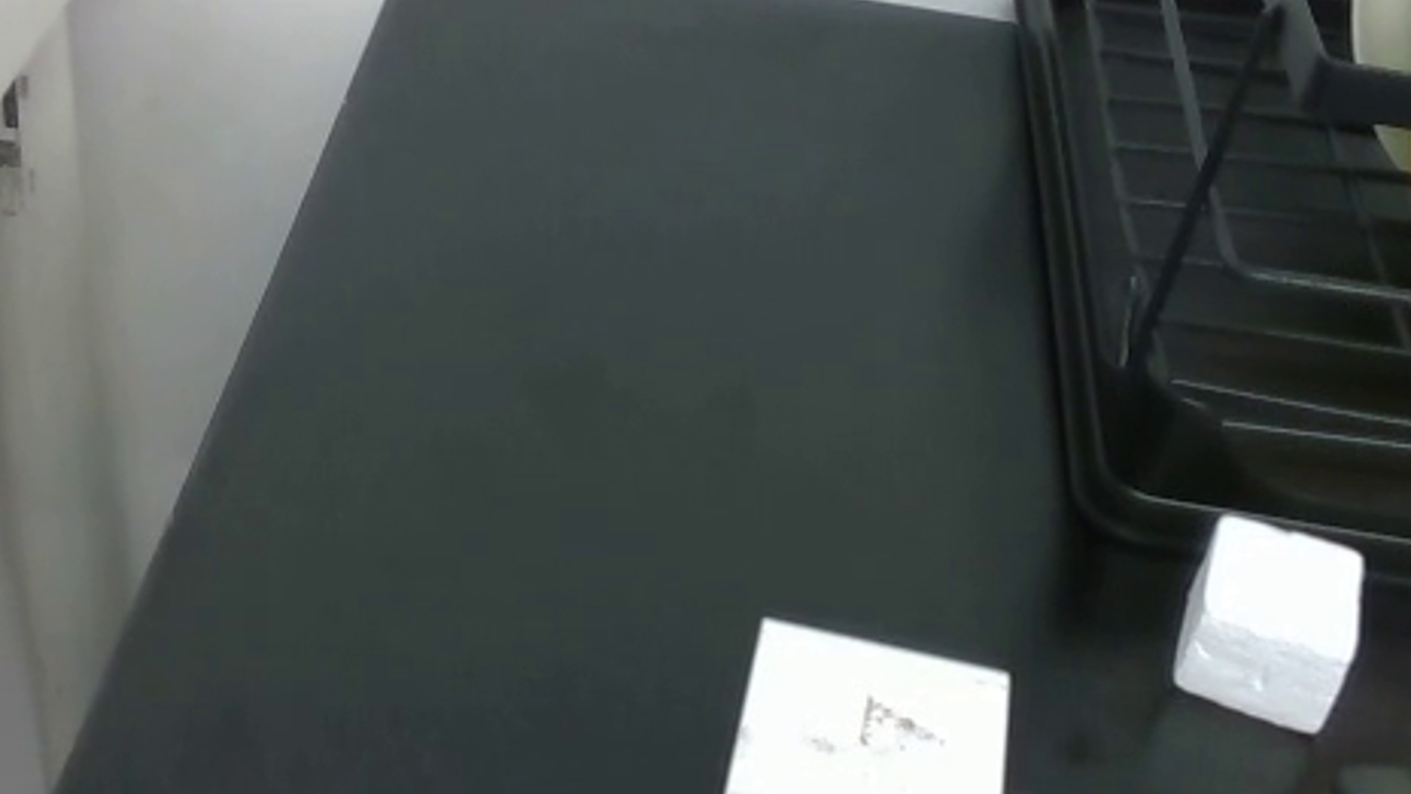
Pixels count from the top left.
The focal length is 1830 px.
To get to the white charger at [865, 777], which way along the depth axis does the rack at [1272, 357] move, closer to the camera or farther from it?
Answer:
Closer
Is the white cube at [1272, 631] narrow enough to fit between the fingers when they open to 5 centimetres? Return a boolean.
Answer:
True
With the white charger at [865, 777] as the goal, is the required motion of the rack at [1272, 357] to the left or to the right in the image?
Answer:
Left
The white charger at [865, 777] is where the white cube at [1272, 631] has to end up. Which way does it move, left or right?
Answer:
Left
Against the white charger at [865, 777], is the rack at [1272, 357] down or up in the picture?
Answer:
Up
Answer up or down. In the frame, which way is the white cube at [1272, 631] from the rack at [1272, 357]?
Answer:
Down
